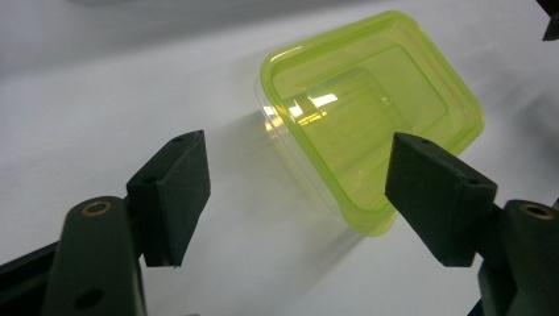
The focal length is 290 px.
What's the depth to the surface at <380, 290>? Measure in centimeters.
18.5

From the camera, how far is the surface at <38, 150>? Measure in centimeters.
14.4

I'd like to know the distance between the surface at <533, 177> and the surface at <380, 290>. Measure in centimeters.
22.8

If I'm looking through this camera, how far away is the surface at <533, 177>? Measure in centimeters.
28.8

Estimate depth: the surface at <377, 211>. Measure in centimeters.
14.6

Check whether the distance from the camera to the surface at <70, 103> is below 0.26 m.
yes

